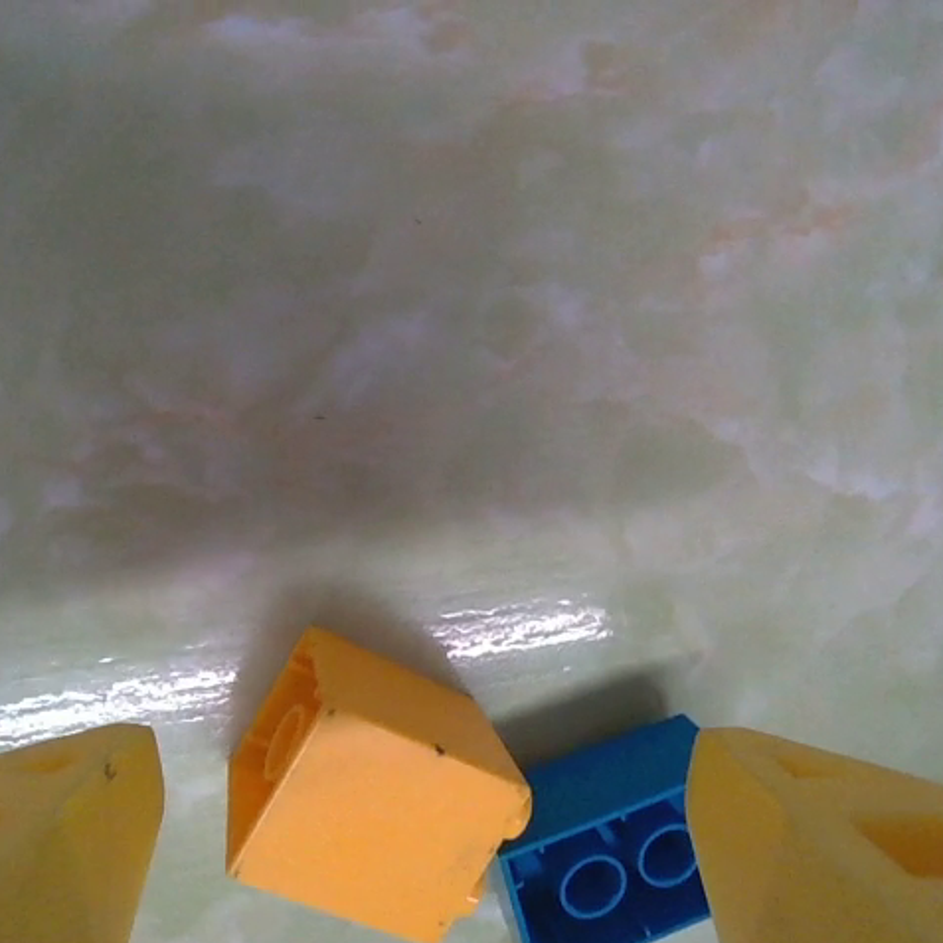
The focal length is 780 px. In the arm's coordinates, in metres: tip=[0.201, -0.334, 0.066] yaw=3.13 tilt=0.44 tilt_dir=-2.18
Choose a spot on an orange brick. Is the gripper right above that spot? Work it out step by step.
Orange brick: pixel (376, 791)
Going straight down, the gripper lands at: (354, 592)
Gap right in the picture ≈ -0.002 m
Gap up in the picture ≈ -0.023 m
Picture right, in the arm's axes = (cos(yaw), sin(yaw)) = (cos(3.13), sin(3.13)) = (-1.000, 0.012)
Picture up, in the arm's axes = (-sin(yaw), cos(yaw)) = (-0.012, -1.000)
Move = gap right · picture right + gap up · picture up = -0.002 · (-1.000, 0.012) + (-0.023) · (-0.012, -1.000) = (0.002, 0.023) m
Target = tip + move = (0.201, -0.334) + (0.002, 0.023) = (0.203, -0.311) m
Length of the move = √(0.002² + 0.023²) = 0.023 m
Lined up (within 0.02 m)? 0.023 ≥ 0.02, so no
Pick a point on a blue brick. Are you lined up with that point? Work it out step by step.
Blue brick: pixel (611, 870)
Going straight down, the gripper lands at: (354, 592)
Gap right in the picture ≈ 0.046 m
Gap up in the picture ≈ -0.052 m
Picture right, in the arm's axes = (cos(yaw), sin(yaw)) = (cos(3.13), sin(3.13)) = (-1.000, 0.012)
Picture up, in the arm's axes = (-sin(yaw), cos(yaw)) = (-0.012, -1.000)
Move = gap right · picture right + gap up · picture up = 0.046 · (-1.000, 0.012) + (-0.052) · (-0.012, -1.000) = (-0.045, 0.053) m
Target = tip + move = (0.201, -0.334) + (-0.045, 0.053) = (0.156, -0.281) m
Length of the move = √((-0.045)² + 0.053²) = 0.070 m
Lined up (within 0.02 m)? 0.070 ≥ 0.02, so no
